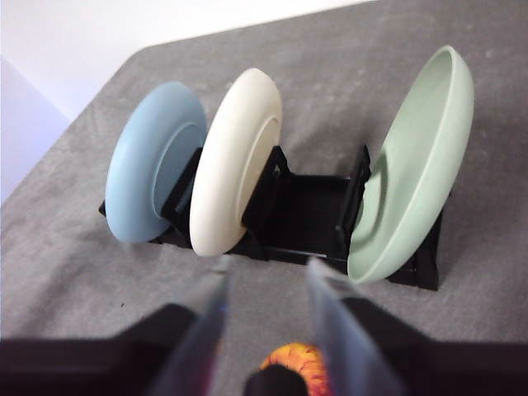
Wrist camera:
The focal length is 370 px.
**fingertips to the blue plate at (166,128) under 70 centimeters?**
Yep.

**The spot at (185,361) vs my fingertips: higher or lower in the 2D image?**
Lower.

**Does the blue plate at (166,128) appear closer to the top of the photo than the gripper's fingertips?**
Yep.

